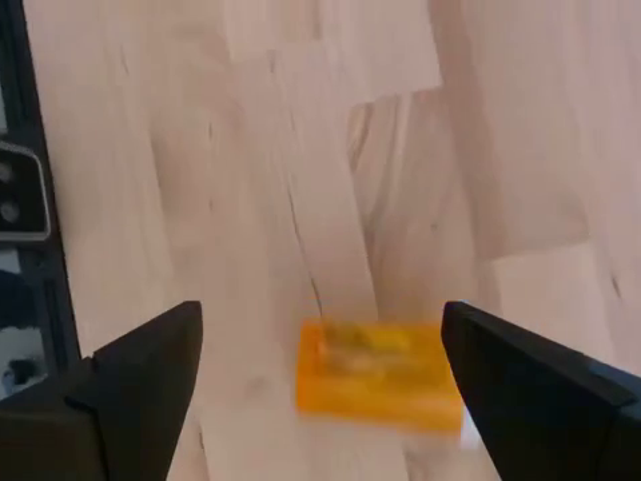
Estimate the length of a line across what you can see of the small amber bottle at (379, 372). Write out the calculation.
True size ≈ 4.5 cm
Edge pixels: (378, 426), (380, 323)
Size in the image = sqrt((380 - 378)^2 + (426 - 323)^2) = 103 px
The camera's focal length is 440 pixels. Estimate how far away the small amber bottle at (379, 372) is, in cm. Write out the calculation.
Distance from the camera = focal length * true size / size in the image = 440 * 4.5 / 103 = 19.2 cm
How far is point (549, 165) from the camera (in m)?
0.183
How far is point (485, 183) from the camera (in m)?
0.187
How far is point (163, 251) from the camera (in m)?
0.210
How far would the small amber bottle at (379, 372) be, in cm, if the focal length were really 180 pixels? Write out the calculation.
Distance from the camera = focal length * true size / size in the image = 180 * 4.5 / 103 = 7.9 cm
